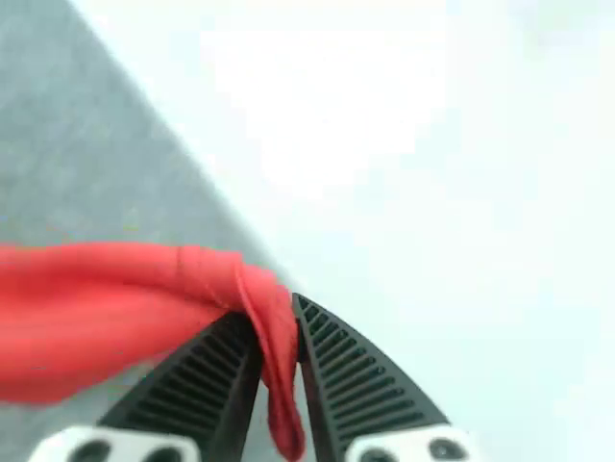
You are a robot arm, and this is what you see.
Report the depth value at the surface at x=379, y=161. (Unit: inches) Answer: 16.3 in
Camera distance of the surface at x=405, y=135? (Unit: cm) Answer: 38.9 cm
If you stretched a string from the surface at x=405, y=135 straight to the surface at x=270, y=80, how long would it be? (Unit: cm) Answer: 13.7 cm
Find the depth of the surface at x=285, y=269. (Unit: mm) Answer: 550 mm
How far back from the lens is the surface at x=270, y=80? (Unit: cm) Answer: 41.1 cm
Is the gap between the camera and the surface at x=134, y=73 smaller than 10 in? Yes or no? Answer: No
